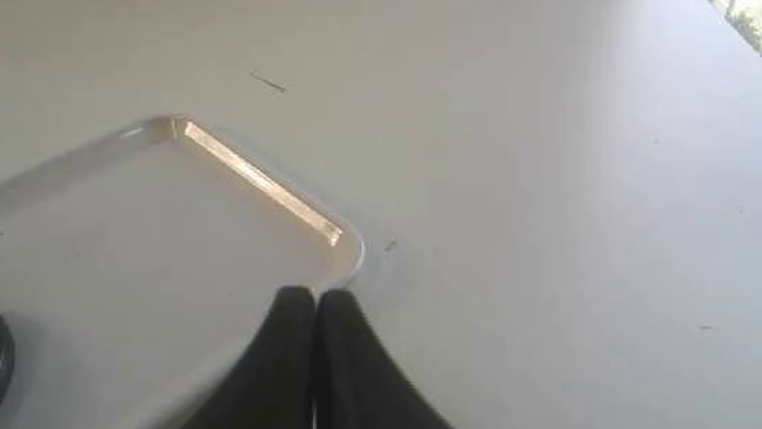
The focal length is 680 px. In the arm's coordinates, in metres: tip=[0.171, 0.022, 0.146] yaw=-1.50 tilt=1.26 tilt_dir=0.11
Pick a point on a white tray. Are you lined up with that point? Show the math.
White tray: at (132, 259)
Where the gripper would land, going straight down: below the picture
Error right in the picture: about -0.106 m
Error up in the picture: about 0.166 m
Picture right, in the arm's axes = (cos(yaw), sin(yaw)) = (cos(-1.50), sin(-1.50)) = (0.071, -0.997)
Picture up, in the arm's axes = (-sin(yaw), cos(yaw)) = (0.997, 0.071)
Move = error right * picture right + error up * picture up = -0.106 * (0.071, -0.997) + 0.166 * (0.997, 0.071) = (0.158, 0.117) m
Target = tip + move = (0.171, 0.022) + (0.158, 0.117) = (0.329, 0.139) m
Length of the move = sqrt(0.158^2 + 0.117^2) = 0.197 m
Lined up (within 0.02 m)? 0.197 >= 0.02, so no
